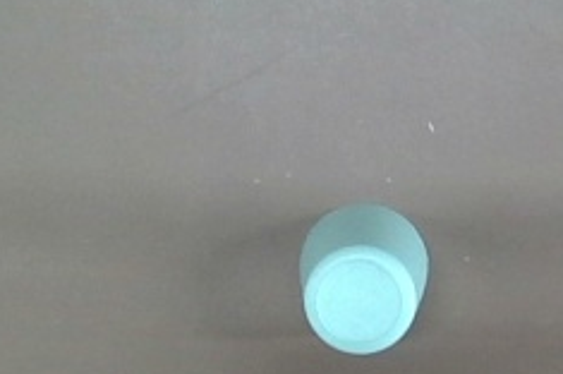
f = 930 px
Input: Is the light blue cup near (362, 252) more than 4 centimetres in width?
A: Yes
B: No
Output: A
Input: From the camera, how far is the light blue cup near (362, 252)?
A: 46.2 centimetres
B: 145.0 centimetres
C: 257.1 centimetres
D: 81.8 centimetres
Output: A
